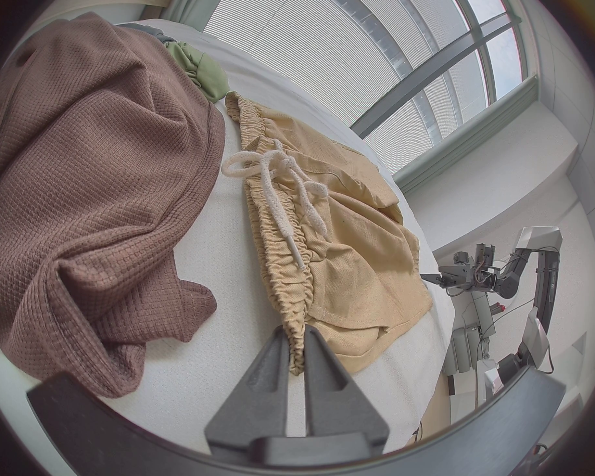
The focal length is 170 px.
distance camera to the spot at pixel (x=215, y=320): 3.2 inches
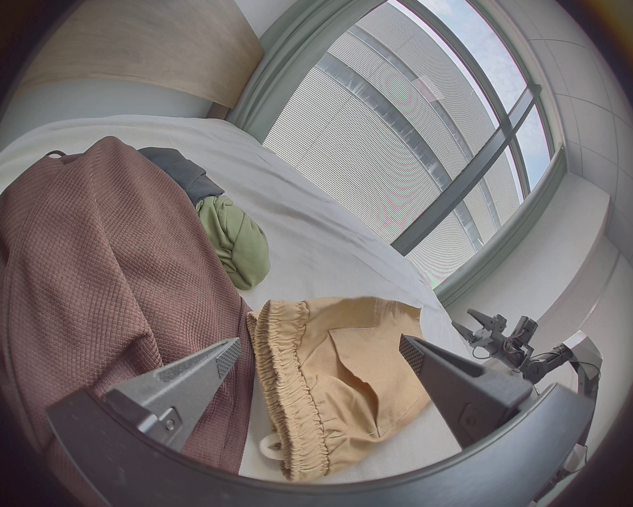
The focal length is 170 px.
distance camera to the spot at pixel (x=165, y=326): 3.2 inches
